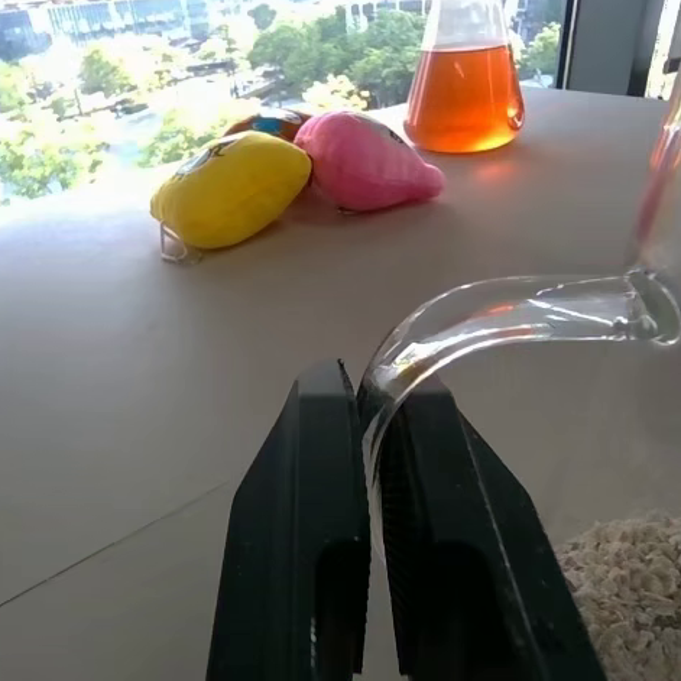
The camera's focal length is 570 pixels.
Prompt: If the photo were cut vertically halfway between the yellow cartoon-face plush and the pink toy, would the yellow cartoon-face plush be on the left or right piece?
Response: Left.

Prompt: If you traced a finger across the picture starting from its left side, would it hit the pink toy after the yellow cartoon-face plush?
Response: Yes.

